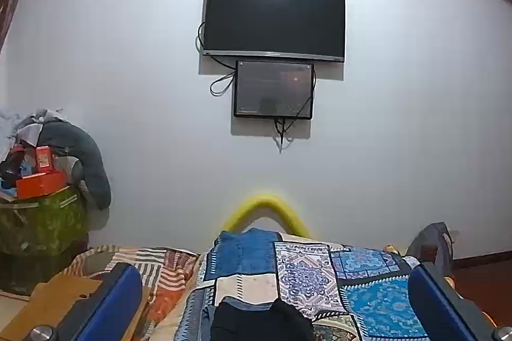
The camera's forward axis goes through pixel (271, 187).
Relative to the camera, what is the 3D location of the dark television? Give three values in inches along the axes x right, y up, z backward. (-0.3, 31.2, -59.0)
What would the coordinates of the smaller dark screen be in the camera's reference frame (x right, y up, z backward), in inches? (-0.3, 16.7, -62.0)
